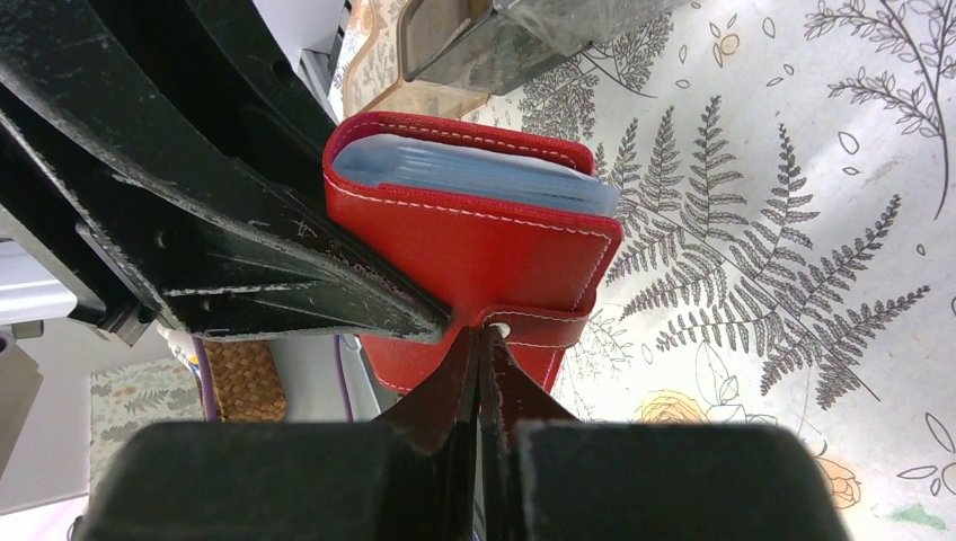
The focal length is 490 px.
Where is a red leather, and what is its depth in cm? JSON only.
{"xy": [506, 258], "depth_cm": 12.3}
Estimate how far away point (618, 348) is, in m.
0.230
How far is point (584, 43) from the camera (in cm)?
22.4
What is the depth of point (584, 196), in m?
0.114
